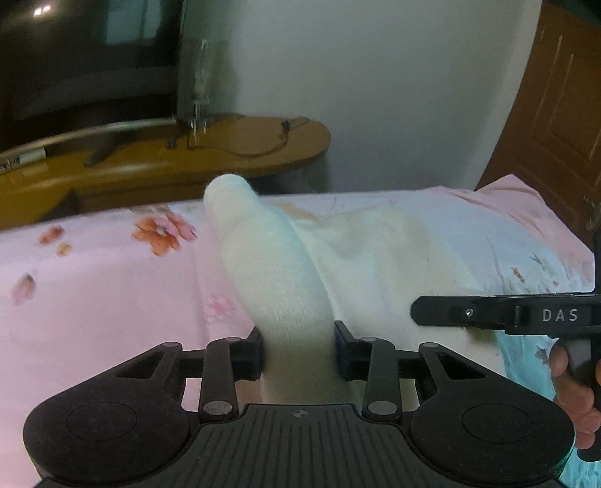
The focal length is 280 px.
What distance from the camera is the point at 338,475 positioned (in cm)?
4.2

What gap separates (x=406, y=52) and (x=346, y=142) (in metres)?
0.472

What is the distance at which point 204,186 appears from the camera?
55.3cm

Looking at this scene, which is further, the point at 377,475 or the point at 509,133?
the point at 509,133

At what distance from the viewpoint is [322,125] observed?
926 mm

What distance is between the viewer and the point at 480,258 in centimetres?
33.1

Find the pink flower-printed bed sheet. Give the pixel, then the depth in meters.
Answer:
(94, 293), 0.176 meters

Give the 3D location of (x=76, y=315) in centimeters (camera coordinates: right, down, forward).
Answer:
(-16.8, 4.3, 15.7)

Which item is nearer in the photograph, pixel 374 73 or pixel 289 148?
pixel 289 148

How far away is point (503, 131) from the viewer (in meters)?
1.197

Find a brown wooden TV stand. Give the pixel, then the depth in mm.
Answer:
[158,165], 515 mm

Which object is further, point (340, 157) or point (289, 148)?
point (340, 157)

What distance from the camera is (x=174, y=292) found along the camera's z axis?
198 millimetres

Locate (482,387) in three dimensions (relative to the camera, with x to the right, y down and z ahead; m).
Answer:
(0.053, 0.038, 0.063)

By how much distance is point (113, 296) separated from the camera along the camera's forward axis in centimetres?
17.9

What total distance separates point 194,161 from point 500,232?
619 mm

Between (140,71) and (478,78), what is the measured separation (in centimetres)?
141.9

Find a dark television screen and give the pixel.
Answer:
(83, 56)

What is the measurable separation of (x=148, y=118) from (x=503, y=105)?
1724 millimetres

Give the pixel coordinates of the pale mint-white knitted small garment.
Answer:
(274,270)

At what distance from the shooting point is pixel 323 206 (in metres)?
0.350
